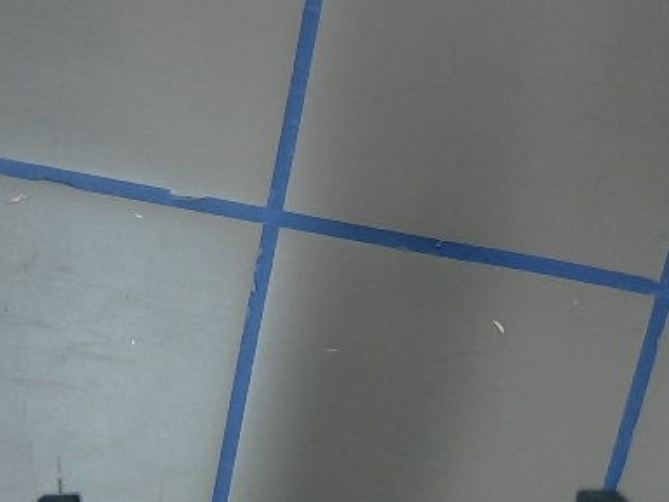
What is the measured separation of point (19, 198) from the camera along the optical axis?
1.560ft

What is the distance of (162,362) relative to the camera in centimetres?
48.7

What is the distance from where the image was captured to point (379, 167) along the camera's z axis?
0.49 metres

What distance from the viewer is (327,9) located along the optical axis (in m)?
0.48

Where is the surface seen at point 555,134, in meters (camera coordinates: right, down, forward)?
(0.130, -0.068, 0.500)

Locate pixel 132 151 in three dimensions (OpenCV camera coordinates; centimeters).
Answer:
(-12.1, -5.9, 48.0)

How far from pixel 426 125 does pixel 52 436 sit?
0.30m

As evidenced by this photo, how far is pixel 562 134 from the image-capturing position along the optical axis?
1.643ft

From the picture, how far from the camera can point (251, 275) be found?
1.603 feet

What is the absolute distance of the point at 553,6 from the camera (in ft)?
1.63

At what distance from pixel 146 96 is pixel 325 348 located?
0.609 ft

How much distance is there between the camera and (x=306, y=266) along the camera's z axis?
1.611 feet

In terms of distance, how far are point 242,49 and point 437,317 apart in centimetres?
19.8

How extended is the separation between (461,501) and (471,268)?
0.15 metres

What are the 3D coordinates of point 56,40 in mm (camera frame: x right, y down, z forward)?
(-164, -124, 473)

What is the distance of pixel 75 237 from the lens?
47.9 centimetres

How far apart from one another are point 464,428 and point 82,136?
0.29m

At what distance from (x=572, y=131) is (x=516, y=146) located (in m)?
0.03
